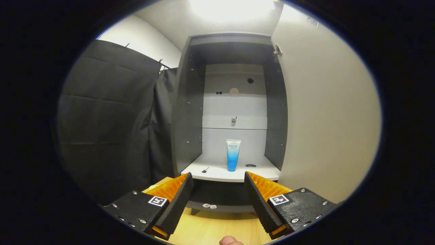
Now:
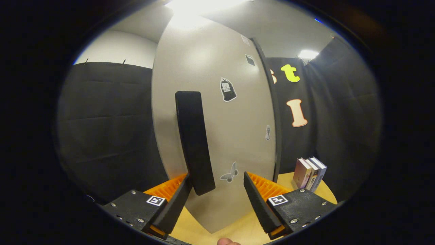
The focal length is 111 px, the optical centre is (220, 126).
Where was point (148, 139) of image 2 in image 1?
[128, 132]
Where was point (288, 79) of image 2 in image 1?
hidden
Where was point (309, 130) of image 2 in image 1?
hidden
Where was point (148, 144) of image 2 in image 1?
[128, 138]
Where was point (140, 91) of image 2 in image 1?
[132, 77]
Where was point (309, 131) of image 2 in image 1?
hidden
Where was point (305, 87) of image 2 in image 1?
hidden
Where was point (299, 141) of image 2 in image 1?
hidden
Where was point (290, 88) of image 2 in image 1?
hidden
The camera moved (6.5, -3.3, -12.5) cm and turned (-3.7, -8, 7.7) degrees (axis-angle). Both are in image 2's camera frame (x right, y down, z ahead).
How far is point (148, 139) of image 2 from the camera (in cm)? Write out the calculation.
Match in image 1: (128, 132)
Lens distortion: too large to triangulate
Depth ≈ 90.2 cm
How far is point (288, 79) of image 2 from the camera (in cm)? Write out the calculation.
Match in image 1: hidden, so can't triangulate
Depth ≈ 94.3 cm
